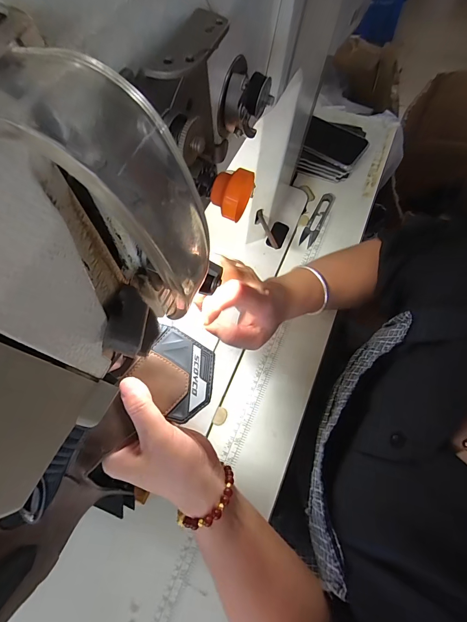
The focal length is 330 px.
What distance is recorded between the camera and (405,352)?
29.9 centimetres

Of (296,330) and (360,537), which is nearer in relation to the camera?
(360,537)

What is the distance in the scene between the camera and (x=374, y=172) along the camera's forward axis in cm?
59.3

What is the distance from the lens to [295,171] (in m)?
0.608

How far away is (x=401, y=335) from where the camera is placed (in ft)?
1.021

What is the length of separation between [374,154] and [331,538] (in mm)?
627

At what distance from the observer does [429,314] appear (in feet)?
0.972

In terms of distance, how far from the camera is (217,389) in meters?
0.463

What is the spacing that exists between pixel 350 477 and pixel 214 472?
0.116 metres

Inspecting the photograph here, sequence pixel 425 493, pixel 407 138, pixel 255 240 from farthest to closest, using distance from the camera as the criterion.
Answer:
pixel 407 138 → pixel 255 240 → pixel 425 493

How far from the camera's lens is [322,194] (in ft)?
1.919

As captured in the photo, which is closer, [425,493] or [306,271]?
[425,493]

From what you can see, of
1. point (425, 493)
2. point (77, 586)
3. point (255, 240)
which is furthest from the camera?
point (255, 240)

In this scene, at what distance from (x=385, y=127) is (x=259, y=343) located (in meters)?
0.583

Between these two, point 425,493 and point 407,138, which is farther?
point 407,138

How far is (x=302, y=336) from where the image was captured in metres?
0.485

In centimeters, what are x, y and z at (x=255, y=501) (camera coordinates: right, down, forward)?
(2.8, 22.8, 39.8)

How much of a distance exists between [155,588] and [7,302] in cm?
43.1

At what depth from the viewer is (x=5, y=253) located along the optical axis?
84 millimetres

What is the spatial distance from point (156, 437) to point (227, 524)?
102mm

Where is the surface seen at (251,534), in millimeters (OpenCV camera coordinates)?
(16, 197, 297)

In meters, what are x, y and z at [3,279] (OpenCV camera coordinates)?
(-0.059, -0.008, 0.086)

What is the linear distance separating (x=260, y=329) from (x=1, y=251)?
0.248m
